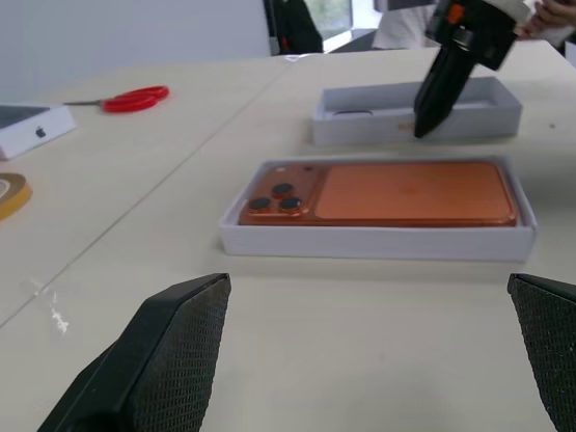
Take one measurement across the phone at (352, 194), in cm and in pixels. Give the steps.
Physical span ~ 15.9 cm
Edges: (250, 194), (511, 194)
Span in the image = 511 - 250 = 261 px
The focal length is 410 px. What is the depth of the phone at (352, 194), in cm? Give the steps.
Depth = focal length * physical span / span in the image = 410 * 15.9 / 261 = 25.0 cm
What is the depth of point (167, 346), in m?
0.07
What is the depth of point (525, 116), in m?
0.39
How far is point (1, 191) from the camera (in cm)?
34.7
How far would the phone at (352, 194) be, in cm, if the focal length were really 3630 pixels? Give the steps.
Depth = focal length * physical span / span in the image = 3630 * 15.9 / 261 = 221.1 cm
